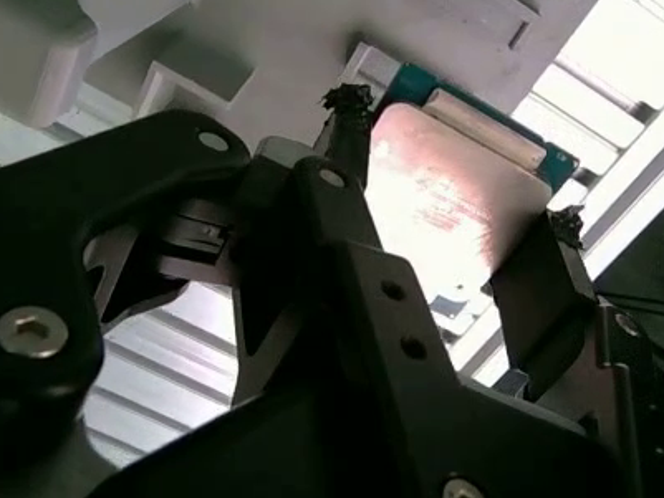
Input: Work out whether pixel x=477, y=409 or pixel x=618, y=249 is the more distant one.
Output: pixel x=618, y=249
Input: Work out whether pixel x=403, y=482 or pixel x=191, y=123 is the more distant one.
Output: pixel x=191, y=123
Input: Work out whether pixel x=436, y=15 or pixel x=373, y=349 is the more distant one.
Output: pixel x=436, y=15
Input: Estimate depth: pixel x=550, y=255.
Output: 13.6 centimeters
